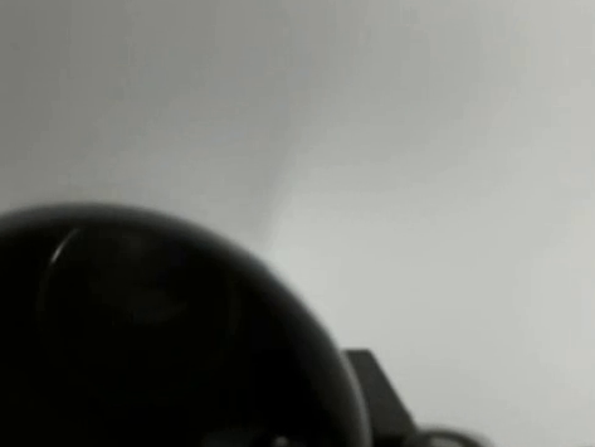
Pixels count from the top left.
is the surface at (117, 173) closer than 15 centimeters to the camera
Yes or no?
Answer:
no
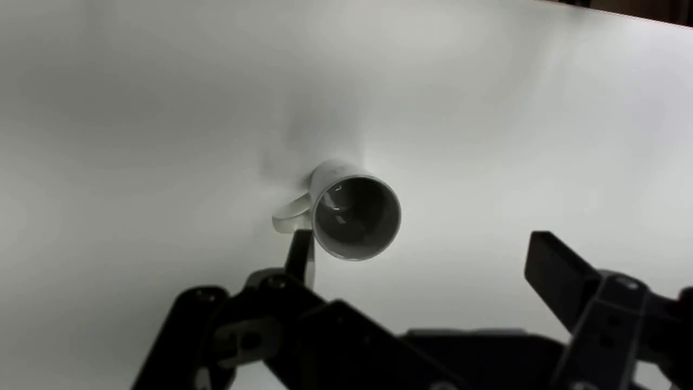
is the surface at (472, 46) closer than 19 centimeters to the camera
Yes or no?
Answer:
no
